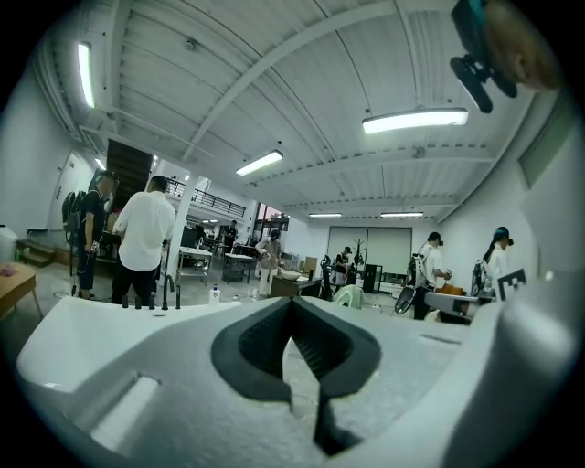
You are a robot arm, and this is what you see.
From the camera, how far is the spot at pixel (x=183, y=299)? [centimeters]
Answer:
Looks like 184.1 cm.
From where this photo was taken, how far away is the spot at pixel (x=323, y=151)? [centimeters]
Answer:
Close to 203.0 cm.
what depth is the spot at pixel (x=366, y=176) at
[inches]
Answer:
Close to 97.4 in.
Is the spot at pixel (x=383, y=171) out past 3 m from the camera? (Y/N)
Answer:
N
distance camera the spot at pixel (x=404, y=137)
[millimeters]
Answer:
Depth: 1323 mm.
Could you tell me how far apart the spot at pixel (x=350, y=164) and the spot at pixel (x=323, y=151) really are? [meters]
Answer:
It comes to 0.499 m.
